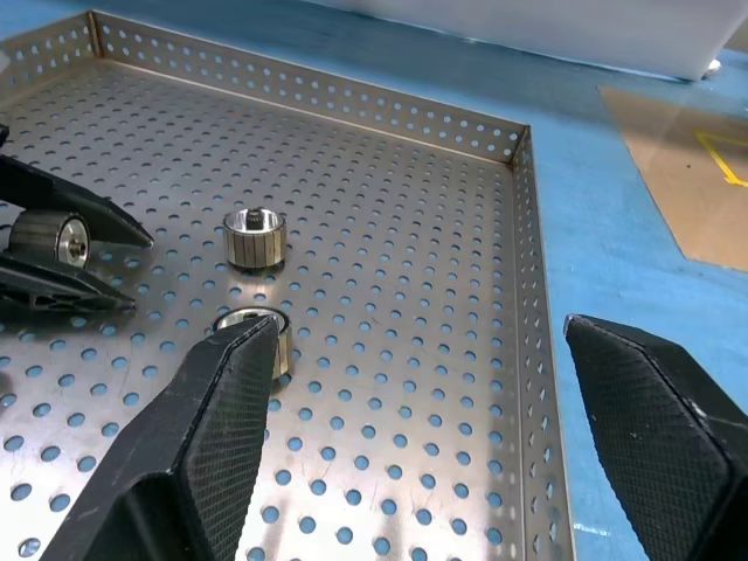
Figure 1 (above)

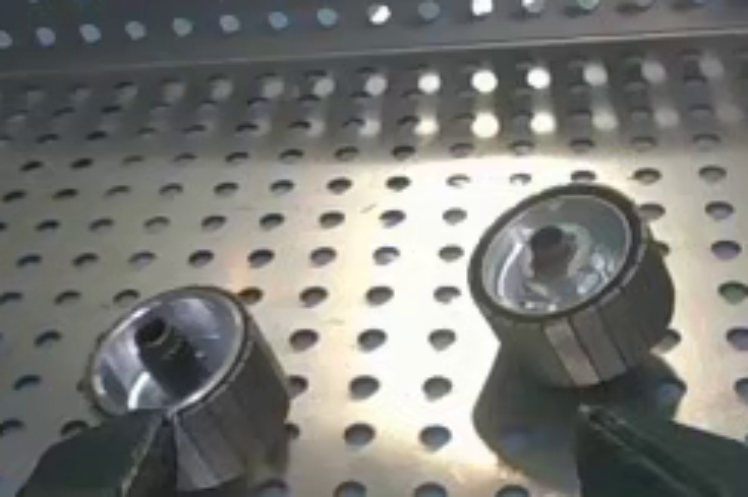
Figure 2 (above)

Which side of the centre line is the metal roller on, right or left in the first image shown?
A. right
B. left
B. left
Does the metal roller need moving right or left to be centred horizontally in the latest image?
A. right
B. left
B. left
